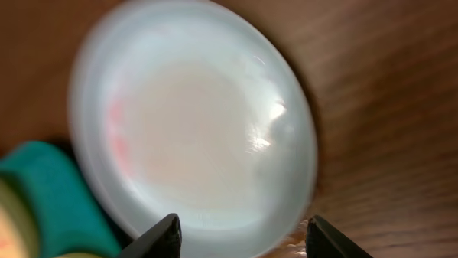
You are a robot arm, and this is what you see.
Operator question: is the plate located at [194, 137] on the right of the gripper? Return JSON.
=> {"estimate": false}
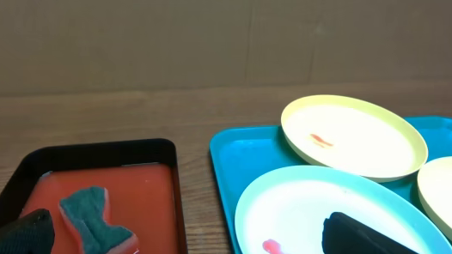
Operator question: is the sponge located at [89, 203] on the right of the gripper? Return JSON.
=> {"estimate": false}
